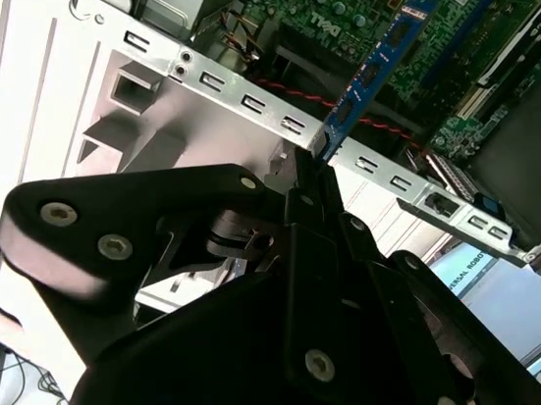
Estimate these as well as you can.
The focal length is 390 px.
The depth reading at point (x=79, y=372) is 6.9 centimeters.
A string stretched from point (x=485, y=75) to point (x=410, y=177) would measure 11.5 centimeters.
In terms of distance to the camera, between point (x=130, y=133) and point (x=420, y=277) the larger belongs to point (x=130, y=133).
